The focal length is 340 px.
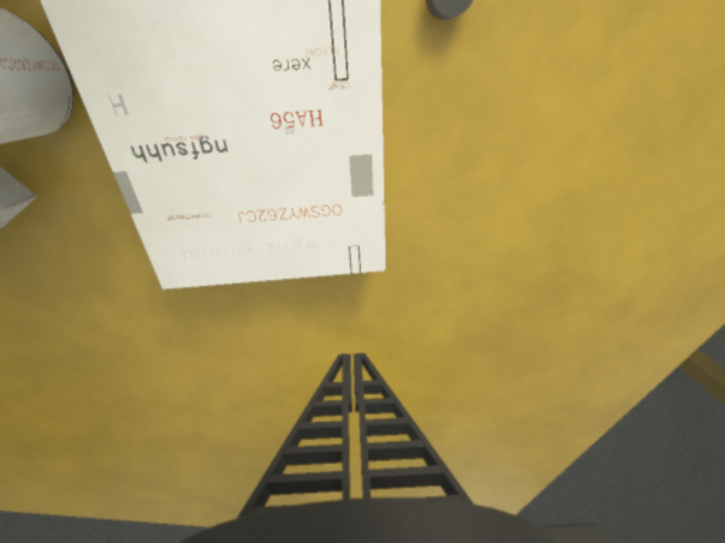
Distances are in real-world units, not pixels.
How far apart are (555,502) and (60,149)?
2625mm

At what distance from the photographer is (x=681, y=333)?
28.5cm

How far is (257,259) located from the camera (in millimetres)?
181

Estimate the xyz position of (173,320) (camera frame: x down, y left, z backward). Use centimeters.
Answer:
(3.5, 13.4, -23.9)

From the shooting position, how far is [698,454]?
5.963ft

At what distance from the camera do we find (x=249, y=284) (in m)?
0.229

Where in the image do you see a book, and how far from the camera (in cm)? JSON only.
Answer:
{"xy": [238, 130], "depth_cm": 14.9}

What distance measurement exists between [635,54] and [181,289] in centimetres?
29.7

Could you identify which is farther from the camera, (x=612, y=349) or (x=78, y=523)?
(x=78, y=523)

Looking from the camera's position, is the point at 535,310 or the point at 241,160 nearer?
the point at 241,160

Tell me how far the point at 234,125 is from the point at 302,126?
2.9 cm

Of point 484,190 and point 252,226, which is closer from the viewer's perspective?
point 252,226

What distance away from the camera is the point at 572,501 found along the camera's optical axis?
77.84 inches

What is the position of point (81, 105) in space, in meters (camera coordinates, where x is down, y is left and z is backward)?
(-0.084, 0.141, -0.169)

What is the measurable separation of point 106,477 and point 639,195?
504 mm

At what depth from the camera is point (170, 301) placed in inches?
9.10

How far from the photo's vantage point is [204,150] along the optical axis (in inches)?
5.97

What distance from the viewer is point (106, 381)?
26.3cm
